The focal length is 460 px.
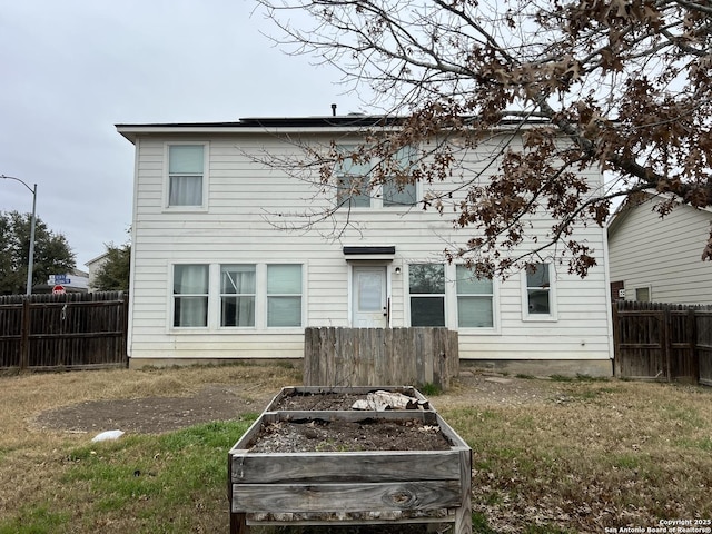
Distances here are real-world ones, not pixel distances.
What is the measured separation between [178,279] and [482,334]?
7.35m

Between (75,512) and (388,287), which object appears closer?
(75,512)

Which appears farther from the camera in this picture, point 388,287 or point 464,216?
point 388,287

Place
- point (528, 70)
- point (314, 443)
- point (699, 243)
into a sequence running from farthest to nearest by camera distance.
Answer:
point (699, 243) → point (314, 443) → point (528, 70)

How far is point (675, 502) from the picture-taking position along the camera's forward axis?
3572 mm

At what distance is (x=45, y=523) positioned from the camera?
127 inches

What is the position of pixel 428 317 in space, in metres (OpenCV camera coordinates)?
(1.72, 1.19, 10.78)

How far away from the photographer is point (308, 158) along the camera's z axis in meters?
4.67

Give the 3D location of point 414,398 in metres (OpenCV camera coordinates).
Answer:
(0.56, 1.27, 4.41)

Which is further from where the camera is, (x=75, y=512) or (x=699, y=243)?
(x=699, y=243)

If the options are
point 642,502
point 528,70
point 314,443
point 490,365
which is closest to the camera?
point 528,70

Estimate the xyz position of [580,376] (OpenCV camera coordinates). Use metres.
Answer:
(5.08, 2.48, 10.37)

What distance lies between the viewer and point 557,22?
3.55m

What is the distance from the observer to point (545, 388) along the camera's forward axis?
8875 mm

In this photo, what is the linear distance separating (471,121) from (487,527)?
3.10 metres

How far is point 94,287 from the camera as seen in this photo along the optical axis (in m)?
34.1

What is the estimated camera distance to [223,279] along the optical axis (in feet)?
36.1

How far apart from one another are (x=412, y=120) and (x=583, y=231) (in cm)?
854

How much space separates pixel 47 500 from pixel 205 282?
25.1 feet

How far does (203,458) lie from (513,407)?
4673 mm

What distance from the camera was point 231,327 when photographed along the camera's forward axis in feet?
35.8

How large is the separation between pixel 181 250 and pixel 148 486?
25.8ft

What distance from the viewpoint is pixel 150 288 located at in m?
10.9
